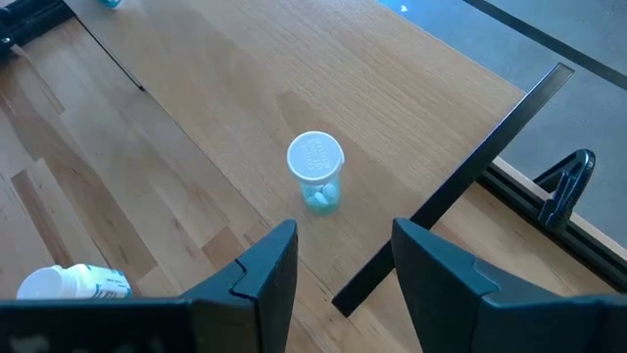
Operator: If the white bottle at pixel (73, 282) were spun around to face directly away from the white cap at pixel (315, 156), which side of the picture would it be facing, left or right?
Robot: left
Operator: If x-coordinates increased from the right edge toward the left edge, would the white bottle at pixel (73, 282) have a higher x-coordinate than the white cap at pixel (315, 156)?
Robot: yes
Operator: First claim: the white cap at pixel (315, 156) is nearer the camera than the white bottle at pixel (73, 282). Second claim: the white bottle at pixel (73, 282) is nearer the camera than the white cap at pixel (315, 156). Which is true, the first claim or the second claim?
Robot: the first claim
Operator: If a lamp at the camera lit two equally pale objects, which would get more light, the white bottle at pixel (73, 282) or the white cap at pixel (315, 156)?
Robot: the white cap
